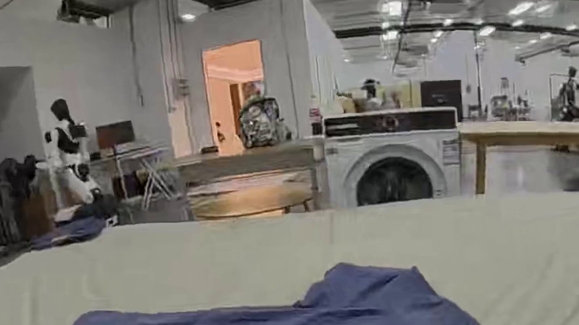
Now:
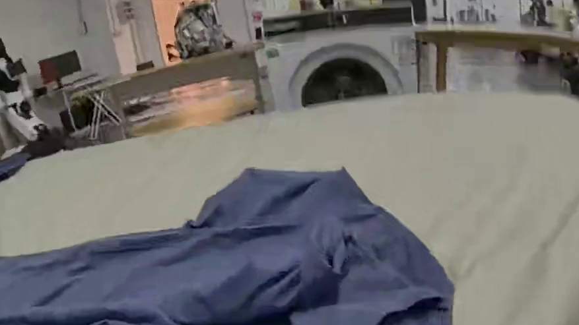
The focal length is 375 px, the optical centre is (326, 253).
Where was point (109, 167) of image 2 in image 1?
[198, 246]
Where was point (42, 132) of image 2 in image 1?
[97, 195]
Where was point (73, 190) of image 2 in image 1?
[168, 262]
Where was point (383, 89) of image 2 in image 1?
[428, 184]
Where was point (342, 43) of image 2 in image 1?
[394, 144]
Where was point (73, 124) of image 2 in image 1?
[125, 192]
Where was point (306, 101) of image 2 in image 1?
[360, 195]
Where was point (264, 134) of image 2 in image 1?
[337, 230]
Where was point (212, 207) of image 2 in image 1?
[317, 292]
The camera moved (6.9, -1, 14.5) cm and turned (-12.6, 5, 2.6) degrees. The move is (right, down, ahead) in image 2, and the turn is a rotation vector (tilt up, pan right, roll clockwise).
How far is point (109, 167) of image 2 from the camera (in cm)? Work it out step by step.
Same point in image 1: (198, 246)
Lens distortion: too large to triangulate
Depth by eye ≈ 74.8 cm
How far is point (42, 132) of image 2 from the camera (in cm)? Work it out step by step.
Same point in image 1: (97, 195)
Lens distortion: too large to triangulate
Depth by eye ≈ 303.1 cm
